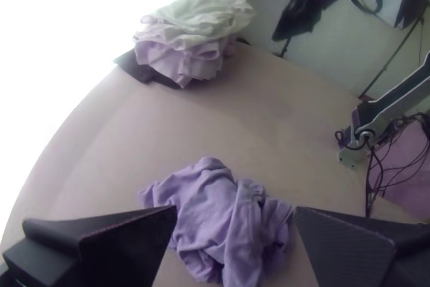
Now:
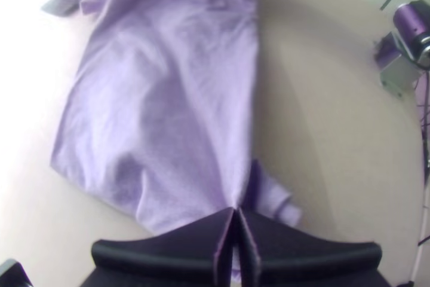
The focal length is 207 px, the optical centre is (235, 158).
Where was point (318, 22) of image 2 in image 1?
[304, 120]
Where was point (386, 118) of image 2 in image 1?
[338, 180]
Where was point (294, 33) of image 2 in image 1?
[288, 130]
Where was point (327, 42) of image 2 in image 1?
[307, 135]
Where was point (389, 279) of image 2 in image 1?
hidden
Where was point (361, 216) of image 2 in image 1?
hidden
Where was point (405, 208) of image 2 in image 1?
hidden
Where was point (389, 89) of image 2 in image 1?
[344, 163]
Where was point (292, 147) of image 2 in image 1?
[278, 193]
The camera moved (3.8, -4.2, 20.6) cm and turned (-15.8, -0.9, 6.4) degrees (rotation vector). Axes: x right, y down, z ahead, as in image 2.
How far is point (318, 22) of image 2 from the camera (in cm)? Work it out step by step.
In image 1: (304, 120)
Lens distortion: too large to triangulate
Depth by eye ≈ 24.6 cm
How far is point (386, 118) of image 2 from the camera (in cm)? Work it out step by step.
In image 1: (338, 180)
Lens distortion: too large to triangulate
Depth by eye ≈ 22.2 cm
